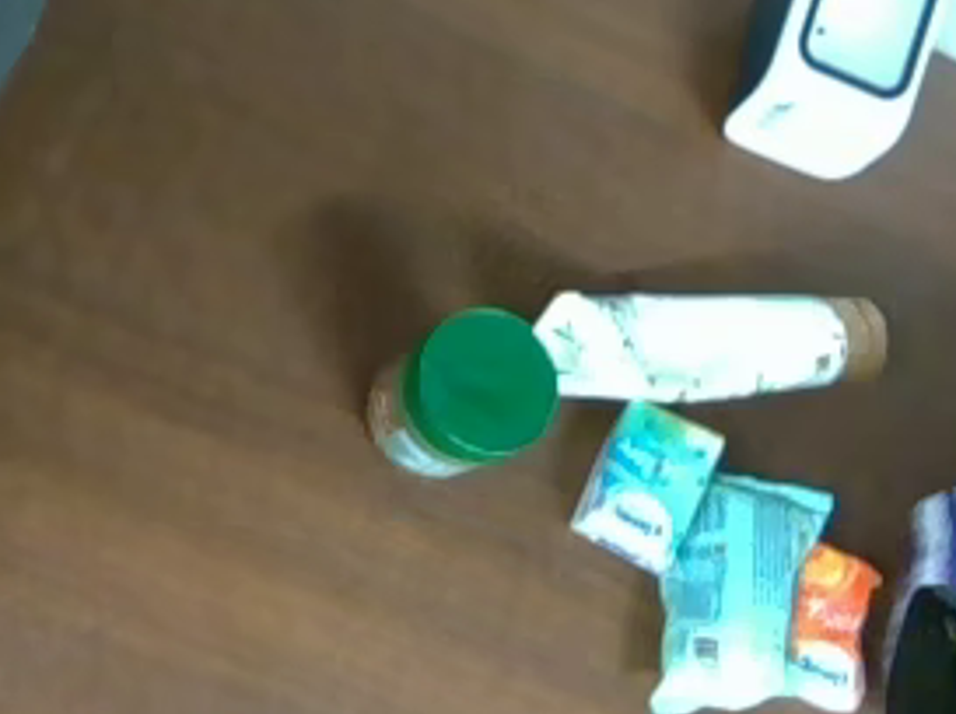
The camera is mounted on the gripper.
Would 'it's to the right of the white barcode scanner' be a correct hint for locating the green round lid in this photo? no
From which side should air be blown at the white barcode scanner to move it toward the photo's middle, right or left? right
If a card slides sideways across the lens and the green packet @ (660,453) is still visible after the green round lid is hidden, which side did the card come from, left or right? left
After setting the jaws for the white barcode scanner and then reaching for the green packet @ (660,453), is the jaw gap too narrow or too wide? too wide
